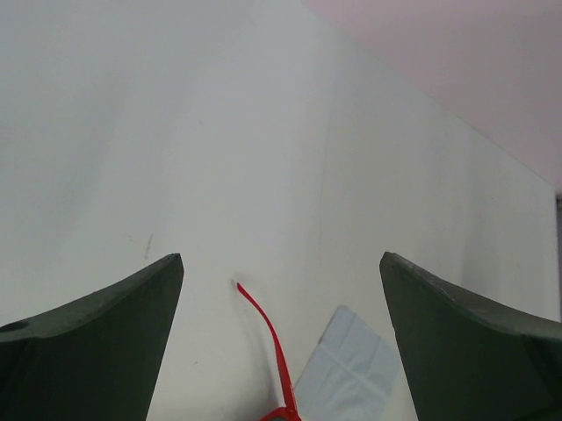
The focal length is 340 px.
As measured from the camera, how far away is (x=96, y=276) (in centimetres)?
30.1

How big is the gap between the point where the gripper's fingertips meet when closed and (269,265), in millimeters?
247

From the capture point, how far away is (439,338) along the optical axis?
94 mm

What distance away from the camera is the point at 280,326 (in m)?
0.388

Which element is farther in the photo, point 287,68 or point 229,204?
point 287,68

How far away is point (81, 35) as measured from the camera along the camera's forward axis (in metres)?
0.325

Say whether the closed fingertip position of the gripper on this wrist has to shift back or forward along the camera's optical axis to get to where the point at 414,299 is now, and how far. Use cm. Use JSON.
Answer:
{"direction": "back", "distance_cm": 3.7}

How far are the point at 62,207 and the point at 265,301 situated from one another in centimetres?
21.9

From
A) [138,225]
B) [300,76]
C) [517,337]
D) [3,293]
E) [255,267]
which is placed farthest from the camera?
[300,76]

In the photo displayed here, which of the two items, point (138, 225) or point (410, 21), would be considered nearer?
point (138, 225)

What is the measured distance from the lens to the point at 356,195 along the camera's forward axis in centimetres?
47.9

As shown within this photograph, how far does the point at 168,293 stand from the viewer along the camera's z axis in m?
0.132

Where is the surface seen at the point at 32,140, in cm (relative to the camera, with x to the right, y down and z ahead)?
(-21.6, -6.2, 29.2)

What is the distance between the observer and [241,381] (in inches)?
13.96

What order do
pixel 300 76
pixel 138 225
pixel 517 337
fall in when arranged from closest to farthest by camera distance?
pixel 517 337 → pixel 138 225 → pixel 300 76

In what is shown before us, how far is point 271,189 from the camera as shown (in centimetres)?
41.0

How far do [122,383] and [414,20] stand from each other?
1.778 ft

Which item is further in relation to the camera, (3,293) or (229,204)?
(229,204)

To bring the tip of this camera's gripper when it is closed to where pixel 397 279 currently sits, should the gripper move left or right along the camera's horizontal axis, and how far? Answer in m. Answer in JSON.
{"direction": "right", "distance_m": 0.044}

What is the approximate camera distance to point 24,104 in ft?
0.960

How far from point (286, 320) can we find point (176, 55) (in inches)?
12.60

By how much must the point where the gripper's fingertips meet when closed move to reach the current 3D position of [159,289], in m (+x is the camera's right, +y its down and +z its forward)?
(-0.043, 0.010, -0.027)

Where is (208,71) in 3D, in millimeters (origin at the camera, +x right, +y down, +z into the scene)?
(-86, -162, 390)

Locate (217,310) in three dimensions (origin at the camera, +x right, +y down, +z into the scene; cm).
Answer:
(-6.9, 10.0, 35.3)

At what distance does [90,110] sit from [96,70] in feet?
0.136

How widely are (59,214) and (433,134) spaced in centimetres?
56.2

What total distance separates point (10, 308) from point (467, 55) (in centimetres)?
63.1
